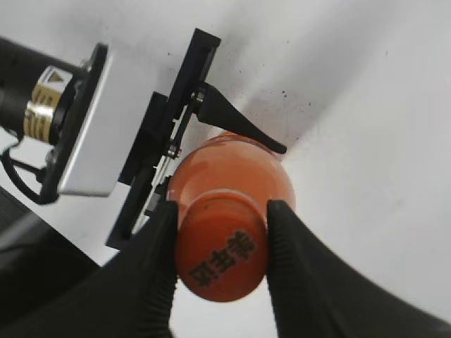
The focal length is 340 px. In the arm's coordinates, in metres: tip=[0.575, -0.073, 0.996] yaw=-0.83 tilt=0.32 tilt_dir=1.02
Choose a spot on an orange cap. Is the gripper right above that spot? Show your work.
Orange cap: pixel (222, 255)
Spot straight below the gripper: (223, 228)
Gap right in the image ≈ 0.001 m
Gap up in the image ≈ -0.002 m
Image right, in the arm's axes = (cos(yaw), sin(yaw)) = (cos(-0.83), sin(-0.83)) = (0.675, -0.738)
Image up, in the arm's axes = (-sin(yaw), cos(yaw)) = (0.738, 0.675)
Move = gap right · image right + gap up · image up = 0.001 · (0.675, -0.738) + (-0.002) · (0.738, 0.675) = (-0.001, -0.002) m
Goal = tip + move = (0.575, -0.073) + (-0.001, -0.002) = (0.574, -0.075) m
Length of the move = √((-0.001)² + (-0.002)²) = 0.002 m
Lined up (within 0.02 m)? 0.002 < 0.02, so yes
